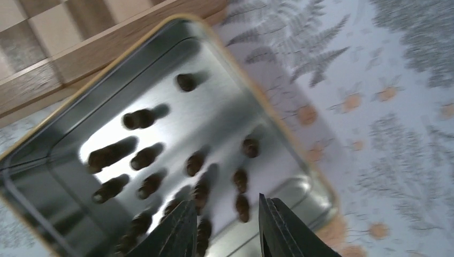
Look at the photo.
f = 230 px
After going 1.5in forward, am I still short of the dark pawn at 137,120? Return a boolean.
true

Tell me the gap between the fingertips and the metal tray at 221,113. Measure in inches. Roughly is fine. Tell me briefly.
The metal tray sits 5in from the gripper's fingertips.

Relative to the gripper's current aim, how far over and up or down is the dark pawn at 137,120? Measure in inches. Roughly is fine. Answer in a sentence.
Before approaching the dark pawn at 137,120, the arm must first move 3in left and 0in up.

